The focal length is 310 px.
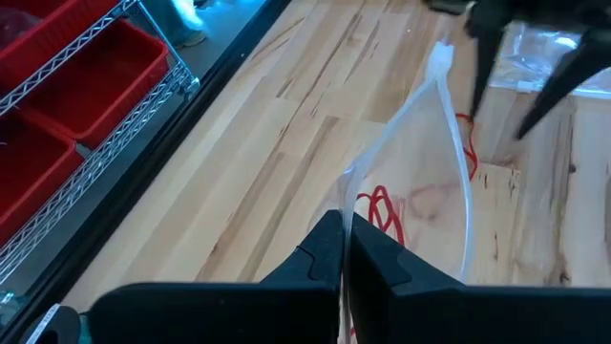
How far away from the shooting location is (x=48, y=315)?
11.62 inches

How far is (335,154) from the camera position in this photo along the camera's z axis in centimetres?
36.0

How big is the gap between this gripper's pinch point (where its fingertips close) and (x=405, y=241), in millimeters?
198

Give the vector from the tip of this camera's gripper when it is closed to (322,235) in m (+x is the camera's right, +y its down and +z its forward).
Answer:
(-0.006, -0.003, -0.025)

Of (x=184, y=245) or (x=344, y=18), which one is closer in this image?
(x=184, y=245)

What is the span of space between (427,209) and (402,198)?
0.03m

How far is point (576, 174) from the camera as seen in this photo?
11.04 inches

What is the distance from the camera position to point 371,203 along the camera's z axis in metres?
0.31

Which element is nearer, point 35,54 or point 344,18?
point 344,18

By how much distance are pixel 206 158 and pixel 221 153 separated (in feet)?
0.07

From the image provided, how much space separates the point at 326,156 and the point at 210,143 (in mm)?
166

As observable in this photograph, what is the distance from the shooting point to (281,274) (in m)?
0.06

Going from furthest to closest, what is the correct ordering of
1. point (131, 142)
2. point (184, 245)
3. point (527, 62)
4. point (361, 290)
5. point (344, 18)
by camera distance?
point (131, 142) → point (344, 18) → point (527, 62) → point (184, 245) → point (361, 290)

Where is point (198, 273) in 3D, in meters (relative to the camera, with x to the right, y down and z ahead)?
(-0.115, 0.103, 0.320)

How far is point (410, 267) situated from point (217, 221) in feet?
1.02

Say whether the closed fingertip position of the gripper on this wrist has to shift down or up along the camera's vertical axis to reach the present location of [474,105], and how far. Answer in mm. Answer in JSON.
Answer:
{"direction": "up", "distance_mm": 78}

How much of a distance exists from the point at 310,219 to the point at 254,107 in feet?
0.66

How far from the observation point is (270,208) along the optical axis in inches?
13.43

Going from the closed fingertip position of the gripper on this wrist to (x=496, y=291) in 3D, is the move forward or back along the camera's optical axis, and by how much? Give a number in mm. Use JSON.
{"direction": "back", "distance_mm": 75}

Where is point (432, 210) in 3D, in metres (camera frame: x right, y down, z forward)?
(0.119, 0.034, 0.295)

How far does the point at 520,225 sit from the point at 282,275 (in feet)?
0.93

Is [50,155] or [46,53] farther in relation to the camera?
[50,155]

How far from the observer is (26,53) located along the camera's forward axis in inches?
40.68

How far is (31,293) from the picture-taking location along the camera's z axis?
0.34 m

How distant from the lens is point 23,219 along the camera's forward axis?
116.8 cm

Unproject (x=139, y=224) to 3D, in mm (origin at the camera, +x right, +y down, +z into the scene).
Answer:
(-206, 60, 376)

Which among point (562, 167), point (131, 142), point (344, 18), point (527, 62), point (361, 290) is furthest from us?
point (131, 142)
